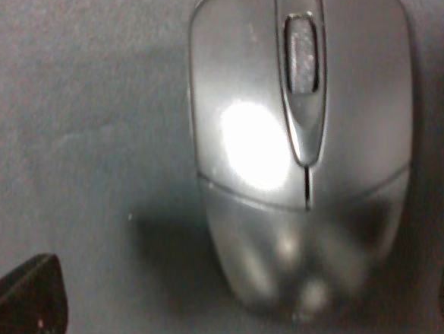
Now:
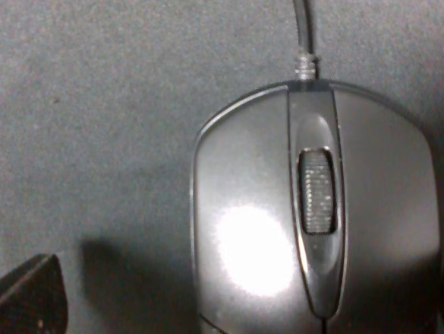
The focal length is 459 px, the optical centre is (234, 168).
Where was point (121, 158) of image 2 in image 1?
[122, 41]
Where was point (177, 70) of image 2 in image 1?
out of view
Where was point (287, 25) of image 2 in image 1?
out of view
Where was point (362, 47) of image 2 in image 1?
out of view
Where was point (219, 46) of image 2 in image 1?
out of view
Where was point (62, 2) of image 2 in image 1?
out of view
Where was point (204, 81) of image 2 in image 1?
out of view
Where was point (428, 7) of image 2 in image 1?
out of view
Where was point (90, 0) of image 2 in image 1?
out of view
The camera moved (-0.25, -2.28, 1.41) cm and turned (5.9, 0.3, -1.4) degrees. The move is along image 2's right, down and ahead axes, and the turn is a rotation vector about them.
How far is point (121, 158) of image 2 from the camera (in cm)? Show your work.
Same point in image 1: (122, 41)
Lens distortion: small
Corrected for the turn = (122, 41) rotated by (-5.9, -0.3, 1.4) degrees = (125, 88)
Shift in y = 88 − 158 = -70 px
Pixels from centre = 88 − 168 = -80 px
Depth = (focal length × move down − pixels from centre × move ahead) / shift = (459 × (-2.28) − (-80) × 1.41) / (-70) = (-1046.52 − (-112.8)) / (-70) = -933.72 / (-70) = 13.3 cm
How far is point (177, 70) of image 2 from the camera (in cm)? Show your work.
Same point in image 1: out of view, so can't triangulate
Depth by eye ≈ 12.9 cm
